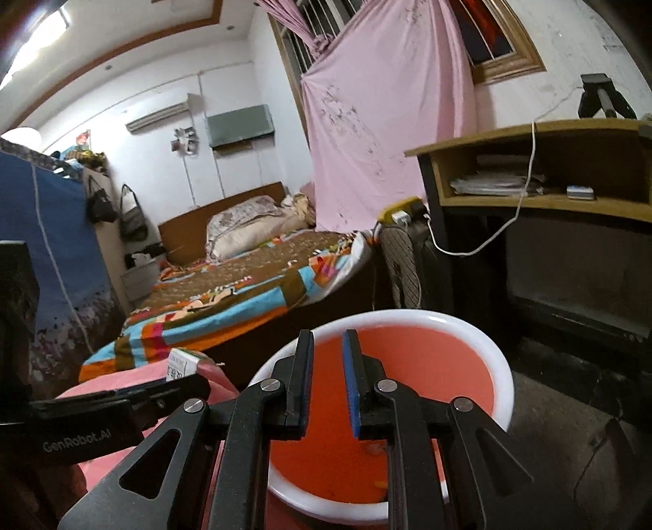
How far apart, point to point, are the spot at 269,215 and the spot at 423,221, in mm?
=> 1621
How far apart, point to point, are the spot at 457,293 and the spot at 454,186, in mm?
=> 295
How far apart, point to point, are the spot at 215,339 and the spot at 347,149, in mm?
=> 1262
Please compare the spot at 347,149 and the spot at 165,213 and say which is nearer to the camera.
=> spot at 347,149
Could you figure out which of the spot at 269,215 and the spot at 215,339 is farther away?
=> spot at 269,215
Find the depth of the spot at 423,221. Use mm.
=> 712
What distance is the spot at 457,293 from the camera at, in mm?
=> 630
